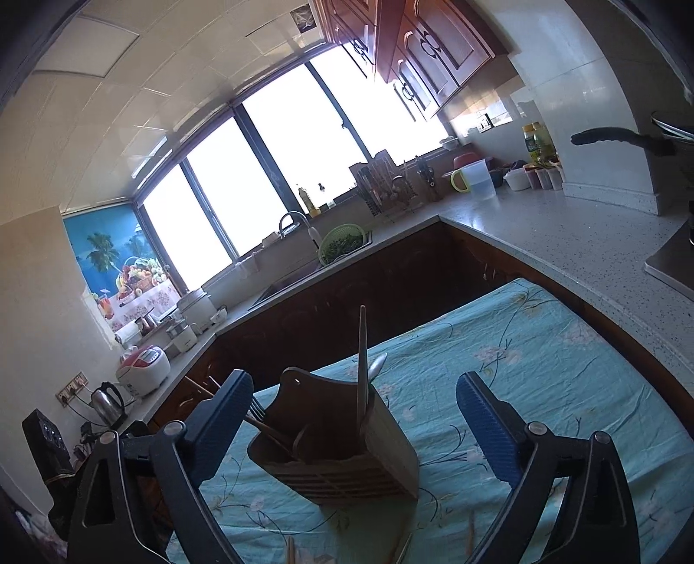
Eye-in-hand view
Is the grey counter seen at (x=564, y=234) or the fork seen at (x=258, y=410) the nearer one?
fork

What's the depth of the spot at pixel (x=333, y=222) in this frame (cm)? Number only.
170.7

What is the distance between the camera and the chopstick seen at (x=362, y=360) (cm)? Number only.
20.5

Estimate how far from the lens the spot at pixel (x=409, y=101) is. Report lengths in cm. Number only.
129.5

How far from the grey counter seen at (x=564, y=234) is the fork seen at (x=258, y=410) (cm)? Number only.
62.5

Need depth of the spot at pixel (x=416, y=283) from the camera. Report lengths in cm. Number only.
128.4

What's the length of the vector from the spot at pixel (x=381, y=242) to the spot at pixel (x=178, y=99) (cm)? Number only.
166.3

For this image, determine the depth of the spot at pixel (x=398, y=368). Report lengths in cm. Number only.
45.8

